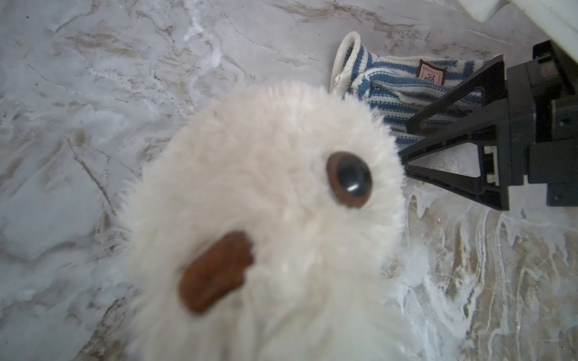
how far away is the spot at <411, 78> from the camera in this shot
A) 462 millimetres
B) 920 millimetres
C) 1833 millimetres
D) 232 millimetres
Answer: D) 232 millimetres
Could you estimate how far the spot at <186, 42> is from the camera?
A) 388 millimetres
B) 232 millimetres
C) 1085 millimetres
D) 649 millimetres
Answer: B) 232 millimetres
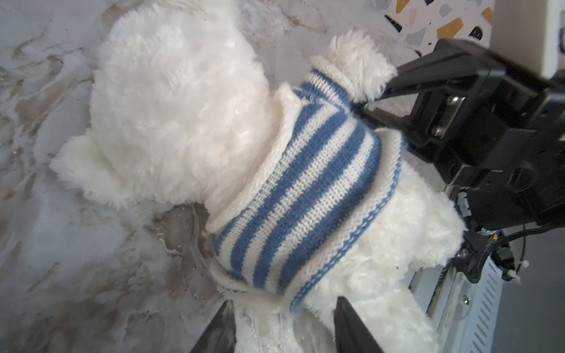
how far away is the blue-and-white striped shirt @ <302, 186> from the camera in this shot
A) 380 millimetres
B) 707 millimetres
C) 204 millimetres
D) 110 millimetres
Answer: D) 110 millimetres
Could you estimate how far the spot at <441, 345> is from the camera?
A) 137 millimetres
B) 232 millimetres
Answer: B) 232 millimetres
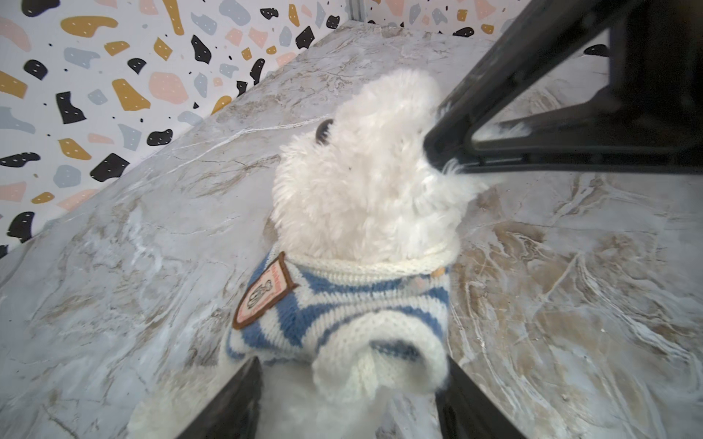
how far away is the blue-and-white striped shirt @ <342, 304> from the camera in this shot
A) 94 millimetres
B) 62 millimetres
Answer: A) 94 millimetres
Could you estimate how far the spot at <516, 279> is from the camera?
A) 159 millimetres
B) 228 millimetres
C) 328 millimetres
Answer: B) 228 millimetres
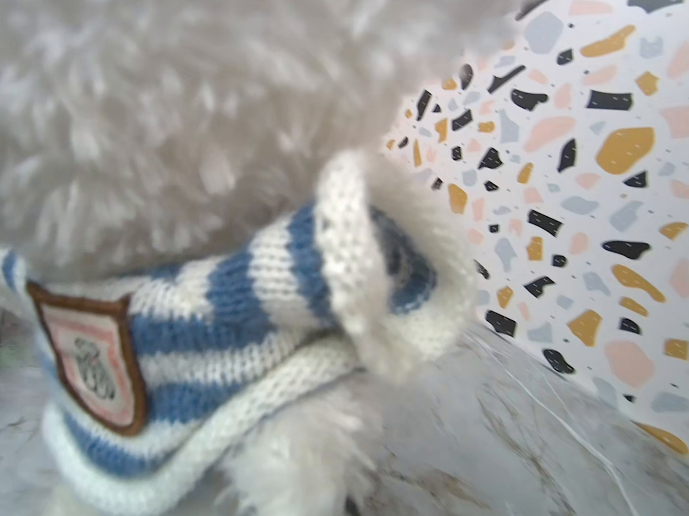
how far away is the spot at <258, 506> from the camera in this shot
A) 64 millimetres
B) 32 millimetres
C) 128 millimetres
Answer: A) 64 millimetres
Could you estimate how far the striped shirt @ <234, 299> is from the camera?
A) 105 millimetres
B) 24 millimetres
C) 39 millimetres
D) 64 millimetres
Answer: D) 64 millimetres
